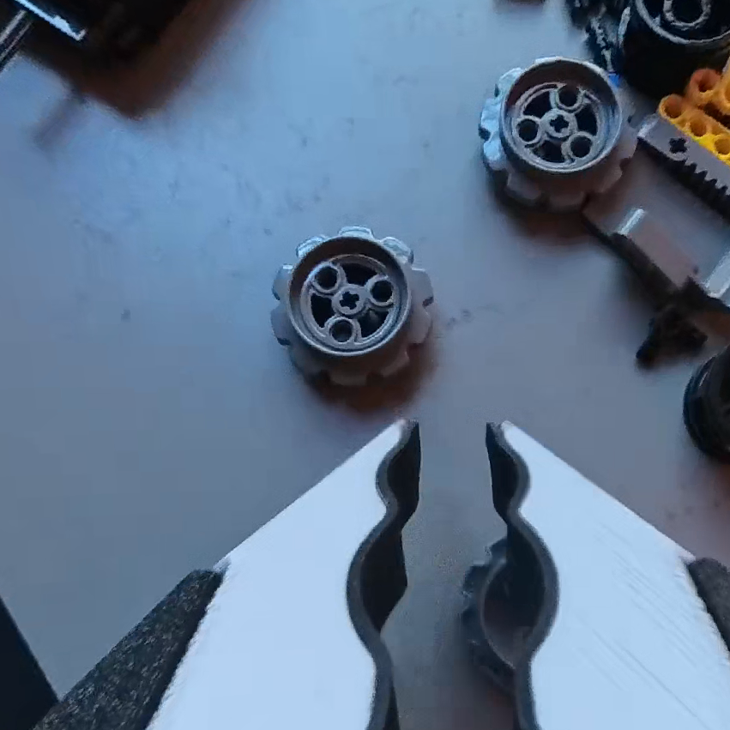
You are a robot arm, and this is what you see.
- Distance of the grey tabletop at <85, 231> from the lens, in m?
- 0.206 m from the camera.
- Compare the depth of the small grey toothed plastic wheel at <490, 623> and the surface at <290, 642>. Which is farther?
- Probably the small grey toothed plastic wheel at <490, 623>.
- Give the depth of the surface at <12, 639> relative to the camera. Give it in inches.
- Roughly 10.5 in.
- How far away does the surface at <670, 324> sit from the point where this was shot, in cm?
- It's roughly 17.1 cm from the lens.
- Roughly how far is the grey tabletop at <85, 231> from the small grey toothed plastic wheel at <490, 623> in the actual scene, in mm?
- That's roughly 147 mm.
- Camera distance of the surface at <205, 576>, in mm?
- The depth is 94 mm.
